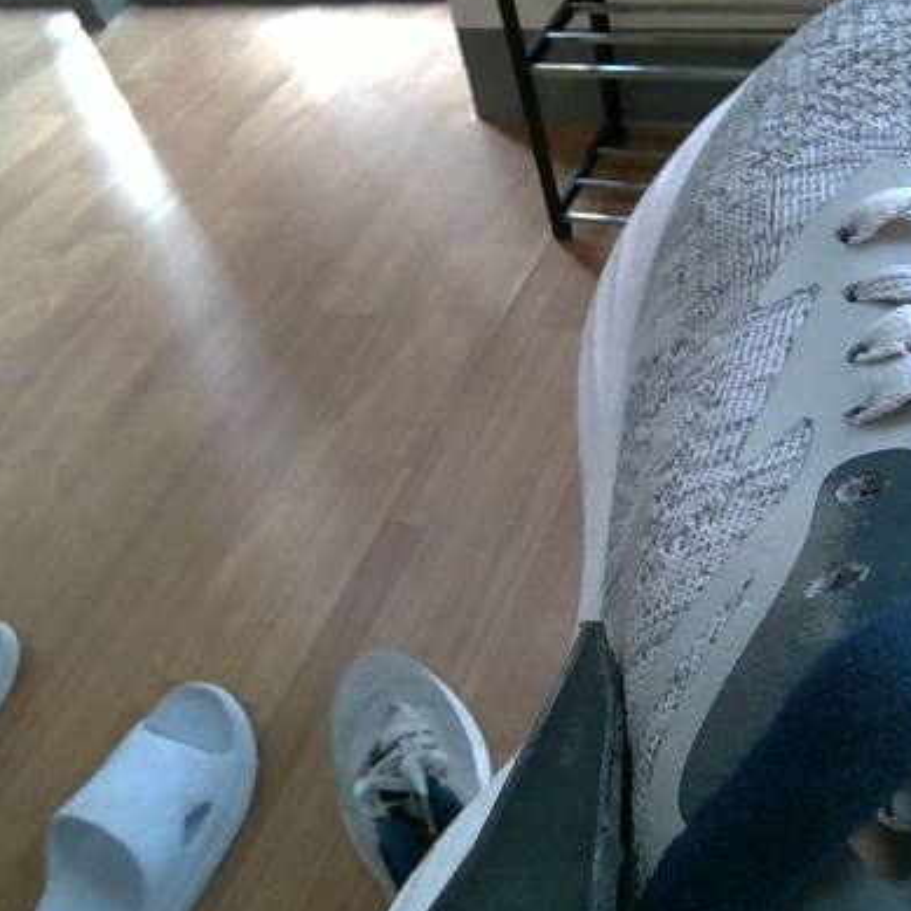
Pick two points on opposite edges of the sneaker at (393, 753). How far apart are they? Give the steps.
True size ≈ 11.0 cm
Edge pixels: (342, 816), (448, 688)
Size in pixels = √((448 - 342)² + (816 - 688)²) = 166 px
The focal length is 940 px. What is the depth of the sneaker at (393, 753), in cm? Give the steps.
Depth = focal length · true size / size in pixels = 940 · 11.0 / 166 = 62.3 cm
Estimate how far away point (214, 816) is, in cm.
65.6
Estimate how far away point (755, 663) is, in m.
0.07
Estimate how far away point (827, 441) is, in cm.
8.7
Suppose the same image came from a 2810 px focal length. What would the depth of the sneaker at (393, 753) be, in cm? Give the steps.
Depth = focal length · true size / size in pixels = 2810 · 11.0 / 166 = 186.2 cm
